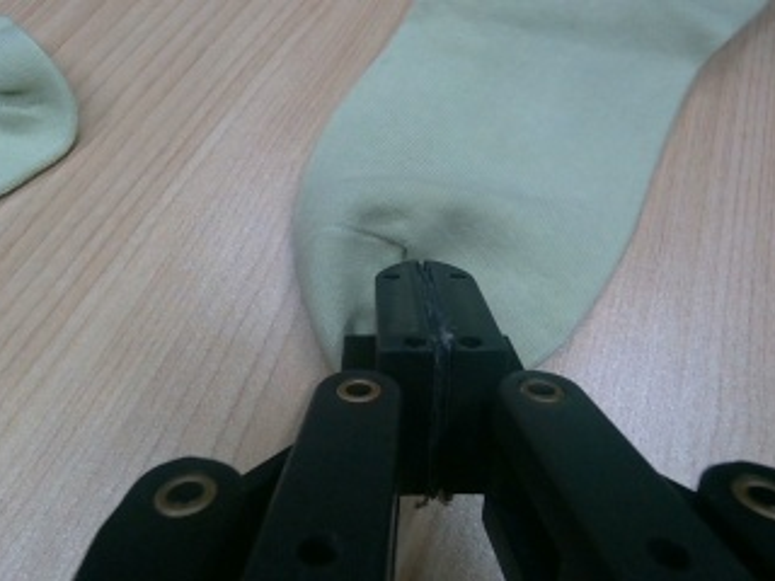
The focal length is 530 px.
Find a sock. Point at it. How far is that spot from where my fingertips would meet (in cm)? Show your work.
Where the fingertips would meet: at (415, 325), depth ~ 11.4 cm
Sock: at (490, 146), depth ~ 12.6 cm
Ahead = object depth - fingertip depth = 12.6 - 11.4 = 1.2 cm
Right of the fingertips ~ 1.9 cm
Down from the fingertips ~ -4.2 cm
Total distance = sqrt(ahead**2 + right**2 + down**2) = sqrt(1.2**2 + 1.9**2 + (-4.2)**2) = 4.8 cm
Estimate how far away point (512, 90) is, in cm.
13.9
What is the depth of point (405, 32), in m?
0.162
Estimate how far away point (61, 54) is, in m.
0.162
